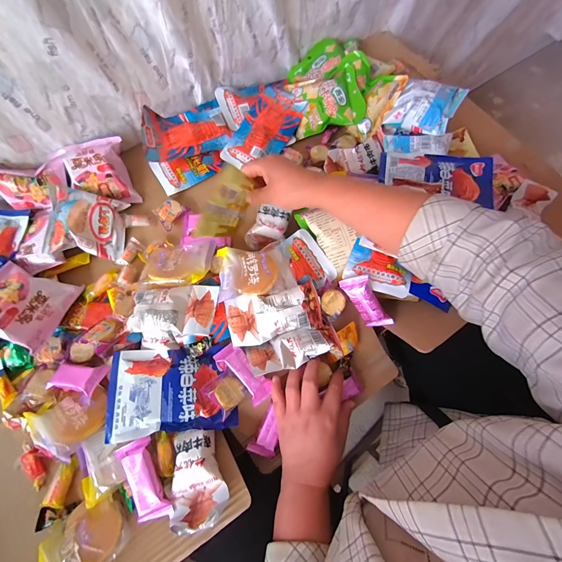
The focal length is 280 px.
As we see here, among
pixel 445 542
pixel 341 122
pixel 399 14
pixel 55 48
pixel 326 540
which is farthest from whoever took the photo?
pixel 399 14

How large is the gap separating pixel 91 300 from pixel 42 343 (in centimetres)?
8.5

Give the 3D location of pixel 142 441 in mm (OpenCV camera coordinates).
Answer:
(-187, 215, 371)

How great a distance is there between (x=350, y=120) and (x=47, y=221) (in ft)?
1.86

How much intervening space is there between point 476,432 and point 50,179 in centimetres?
68.4

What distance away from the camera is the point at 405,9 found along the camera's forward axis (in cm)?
65.5

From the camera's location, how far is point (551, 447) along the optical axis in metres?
0.20

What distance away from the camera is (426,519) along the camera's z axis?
216 millimetres

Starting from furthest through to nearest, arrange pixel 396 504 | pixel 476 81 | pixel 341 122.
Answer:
pixel 476 81
pixel 341 122
pixel 396 504

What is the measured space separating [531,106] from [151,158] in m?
1.55

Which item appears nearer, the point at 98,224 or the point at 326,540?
the point at 326,540

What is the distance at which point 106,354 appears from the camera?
1.360ft

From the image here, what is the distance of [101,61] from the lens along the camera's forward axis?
1.363ft

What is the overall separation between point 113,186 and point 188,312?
0.933 feet

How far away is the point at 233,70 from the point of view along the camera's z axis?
548 millimetres

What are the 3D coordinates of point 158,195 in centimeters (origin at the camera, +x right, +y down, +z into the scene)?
(-23.0, -16.1, 52.3)

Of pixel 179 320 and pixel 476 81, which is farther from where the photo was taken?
pixel 476 81

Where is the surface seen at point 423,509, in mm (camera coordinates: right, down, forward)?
(112, 180, 220)

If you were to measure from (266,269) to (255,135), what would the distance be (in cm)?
30.3

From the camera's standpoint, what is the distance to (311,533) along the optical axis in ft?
1.06

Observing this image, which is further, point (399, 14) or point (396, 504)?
point (399, 14)

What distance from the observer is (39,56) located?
37.5 centimetres

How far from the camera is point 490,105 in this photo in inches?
47.71
